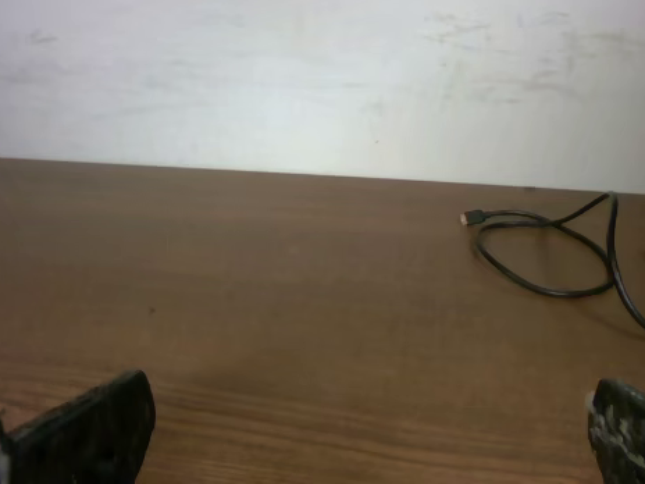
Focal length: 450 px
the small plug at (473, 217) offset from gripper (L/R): Right: 0.109 meters.
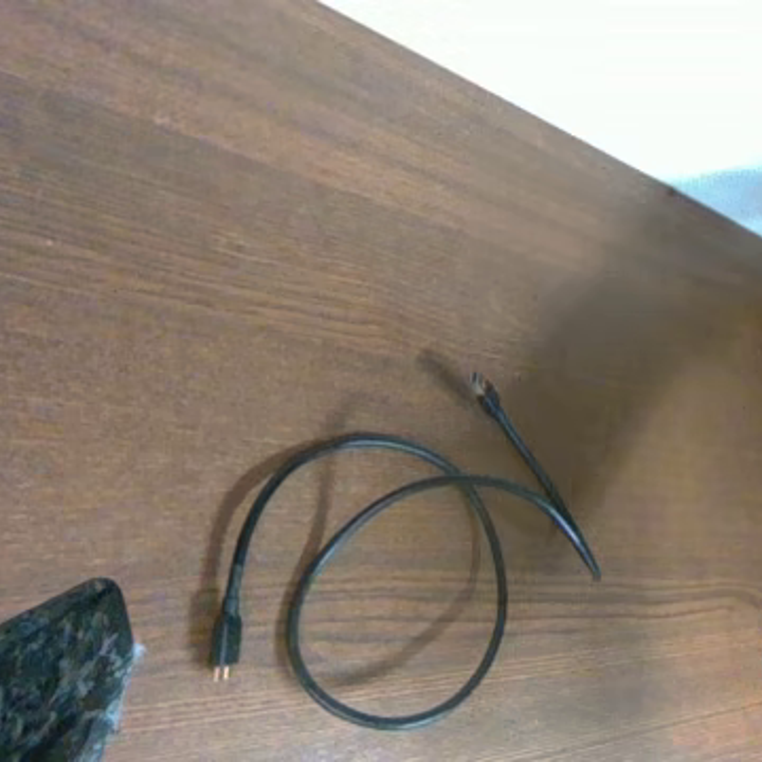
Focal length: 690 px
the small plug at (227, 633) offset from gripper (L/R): Left: 0.110 meters.
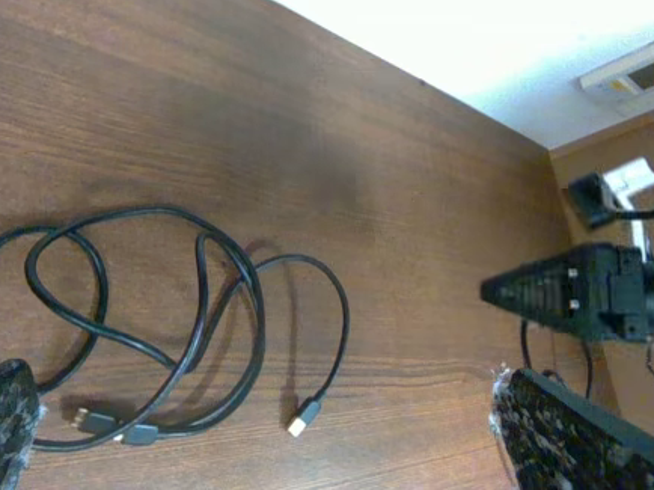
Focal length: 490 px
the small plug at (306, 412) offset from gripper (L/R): Right: 0.022 meters.
